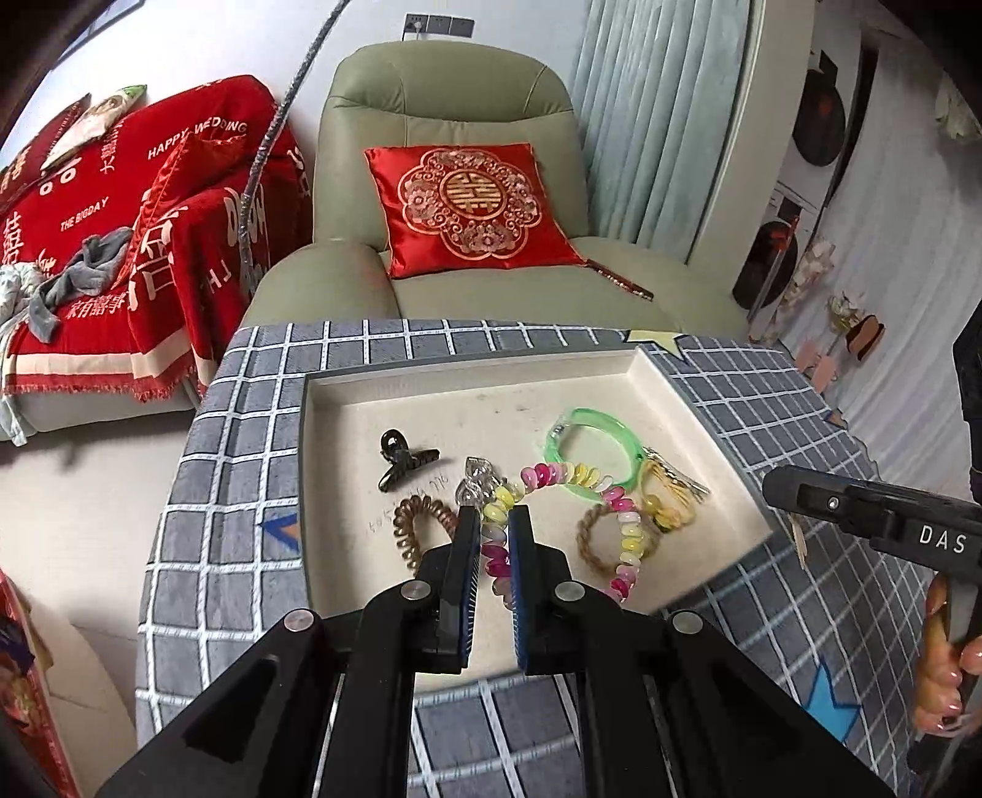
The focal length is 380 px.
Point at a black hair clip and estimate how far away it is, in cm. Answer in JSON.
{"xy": [404, 461], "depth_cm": 22.6}
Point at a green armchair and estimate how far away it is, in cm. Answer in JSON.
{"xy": [417, 98], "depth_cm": 69.8}
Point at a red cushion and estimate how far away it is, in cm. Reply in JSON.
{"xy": [458, 206], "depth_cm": 68.0}
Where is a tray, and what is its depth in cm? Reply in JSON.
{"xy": [496, 408], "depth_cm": 29.1}
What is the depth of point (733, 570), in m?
0.219
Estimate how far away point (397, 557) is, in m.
0.198
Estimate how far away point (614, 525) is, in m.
0.232
